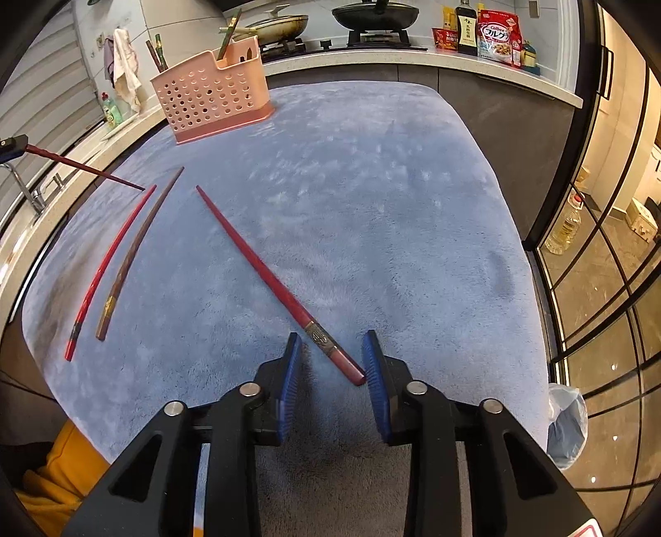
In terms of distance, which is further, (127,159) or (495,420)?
(127,159)

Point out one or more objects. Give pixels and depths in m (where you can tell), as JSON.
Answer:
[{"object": "dark red chopstick", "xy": [268, 272], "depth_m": 0.154}, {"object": "bag", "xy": [568, 417]}, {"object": "bright red chopstick", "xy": [103, 267]}]

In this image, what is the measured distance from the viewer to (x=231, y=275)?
0.518 ft

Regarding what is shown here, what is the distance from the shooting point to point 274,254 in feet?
0.534

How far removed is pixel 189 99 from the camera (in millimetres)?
282

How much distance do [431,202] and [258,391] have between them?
0.168 m

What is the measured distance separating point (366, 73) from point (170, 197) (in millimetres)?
662

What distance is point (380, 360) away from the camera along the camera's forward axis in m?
0.094

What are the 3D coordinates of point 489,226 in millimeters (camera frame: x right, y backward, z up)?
(113, -156, 37)

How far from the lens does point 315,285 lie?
0.479 ft

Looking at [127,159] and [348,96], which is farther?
[127,159]

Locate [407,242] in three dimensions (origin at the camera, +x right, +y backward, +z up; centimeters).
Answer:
(4.7, -15.5, 2.2)

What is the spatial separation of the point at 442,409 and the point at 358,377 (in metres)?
0.052

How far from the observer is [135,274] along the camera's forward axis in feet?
0.570

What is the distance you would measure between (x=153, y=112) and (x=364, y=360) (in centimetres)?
85.8

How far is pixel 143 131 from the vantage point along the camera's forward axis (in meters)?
0.480

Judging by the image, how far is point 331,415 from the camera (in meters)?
0.104

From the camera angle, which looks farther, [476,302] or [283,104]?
[283,104]
